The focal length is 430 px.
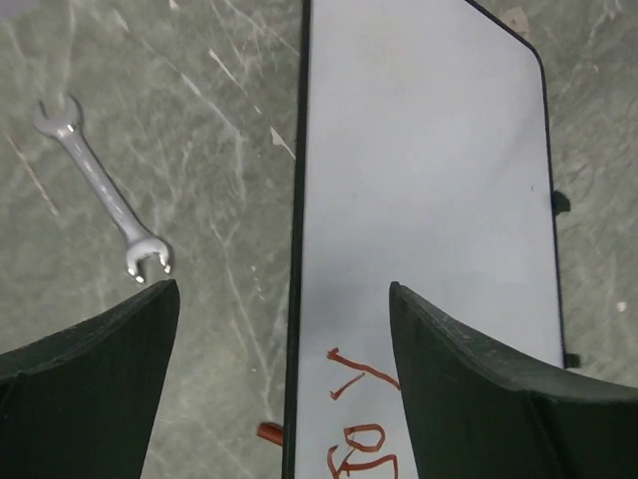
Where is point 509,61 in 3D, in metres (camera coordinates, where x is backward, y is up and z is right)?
(-0.408, 0.167, 0.178)

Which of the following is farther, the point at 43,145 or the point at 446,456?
the point at 43,145

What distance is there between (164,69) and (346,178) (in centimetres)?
30.1

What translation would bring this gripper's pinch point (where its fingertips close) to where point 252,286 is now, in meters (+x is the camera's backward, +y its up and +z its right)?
(-0.265, -0.027, -0.052)

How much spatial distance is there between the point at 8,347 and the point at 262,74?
0.367 meters

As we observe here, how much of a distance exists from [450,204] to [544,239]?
14.5cm

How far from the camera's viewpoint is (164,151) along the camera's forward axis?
43.4 cm

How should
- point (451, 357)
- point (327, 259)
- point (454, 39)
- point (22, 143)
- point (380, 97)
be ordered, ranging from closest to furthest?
point (451, 357) → point (327, 259) → point (380, 97) → point (454, 39) → point (22, 143)

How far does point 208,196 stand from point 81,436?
0.363 meters

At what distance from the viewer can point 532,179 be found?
407 millimetres

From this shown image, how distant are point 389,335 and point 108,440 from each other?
19.4 centimetres

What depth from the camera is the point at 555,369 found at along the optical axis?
0.080m

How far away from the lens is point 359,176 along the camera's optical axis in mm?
267

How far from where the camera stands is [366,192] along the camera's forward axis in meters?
0.268

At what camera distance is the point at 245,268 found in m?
0.416

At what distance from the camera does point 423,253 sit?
294 mm

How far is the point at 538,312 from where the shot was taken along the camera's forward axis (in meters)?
0.382

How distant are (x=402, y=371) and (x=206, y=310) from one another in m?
0.309

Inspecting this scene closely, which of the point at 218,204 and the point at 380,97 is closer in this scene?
the point at 380,97

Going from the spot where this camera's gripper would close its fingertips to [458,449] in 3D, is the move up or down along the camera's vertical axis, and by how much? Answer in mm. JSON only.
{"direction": "down", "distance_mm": 22}

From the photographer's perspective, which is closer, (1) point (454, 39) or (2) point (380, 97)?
(2) point (380, 97)

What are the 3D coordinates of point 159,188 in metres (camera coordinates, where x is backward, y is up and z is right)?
(-0.426, 0.052, -0.160)

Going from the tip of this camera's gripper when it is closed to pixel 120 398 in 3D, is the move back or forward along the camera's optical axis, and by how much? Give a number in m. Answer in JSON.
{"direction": "back", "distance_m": 0.050}

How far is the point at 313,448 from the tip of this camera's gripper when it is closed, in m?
0.116

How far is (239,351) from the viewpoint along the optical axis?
0.401 meters

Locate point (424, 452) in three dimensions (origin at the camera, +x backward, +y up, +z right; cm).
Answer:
(-10.6, -5.2, 2.6)

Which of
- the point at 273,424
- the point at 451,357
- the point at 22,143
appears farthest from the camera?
the point at 22,143
